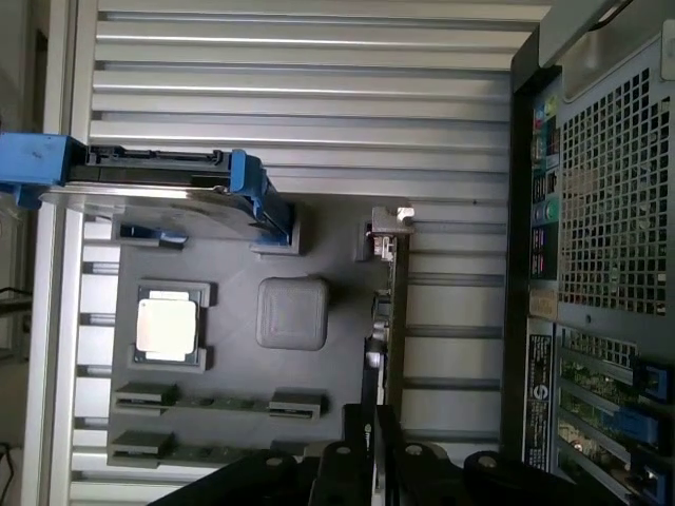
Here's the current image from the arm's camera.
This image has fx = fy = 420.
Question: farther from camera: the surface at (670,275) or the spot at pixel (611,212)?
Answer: The spot at pixel (611,212)

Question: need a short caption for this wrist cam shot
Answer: Gripper above computer parts in a grey fixture

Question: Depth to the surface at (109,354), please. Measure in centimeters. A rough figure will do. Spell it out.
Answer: Thirty-two centimetres

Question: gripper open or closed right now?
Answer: Closed, or very nearly

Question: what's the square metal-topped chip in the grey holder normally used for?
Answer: It looks like a CPU, which runs a computer's programs.

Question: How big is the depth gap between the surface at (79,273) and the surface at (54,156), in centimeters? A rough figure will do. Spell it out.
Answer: Sixteen centimetres

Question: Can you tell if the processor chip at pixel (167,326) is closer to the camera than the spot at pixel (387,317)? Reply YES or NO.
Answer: NO

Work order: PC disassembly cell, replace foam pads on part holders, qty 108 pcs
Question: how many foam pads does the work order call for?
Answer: The work order calls for 108 foam pads.

